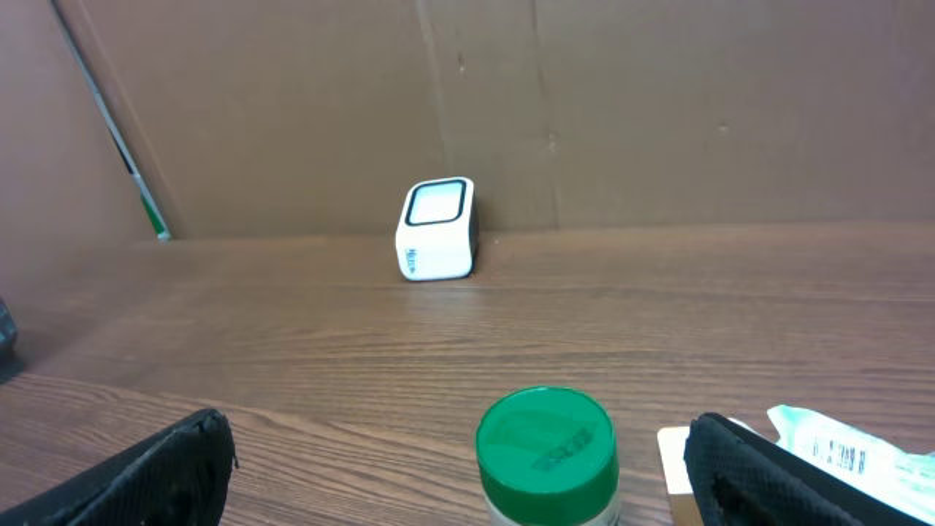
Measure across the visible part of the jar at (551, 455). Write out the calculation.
Real size ≈ 6.2 cm
Endpoints: (476, 455), (617, 455)
Size in the image = 617 − 476 = 141 px
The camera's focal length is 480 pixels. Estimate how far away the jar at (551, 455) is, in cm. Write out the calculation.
Depth = focal length × real size / size in the image = 480 × 6.2 / 141 = 21.1 cm
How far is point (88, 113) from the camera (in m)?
0.930
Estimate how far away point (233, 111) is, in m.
0.783
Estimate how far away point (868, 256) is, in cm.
44.3
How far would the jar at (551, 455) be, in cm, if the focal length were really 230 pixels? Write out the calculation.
Depth = focal length × real size / size in the image = 230 × 6.2 / 141 = 10.1 cm
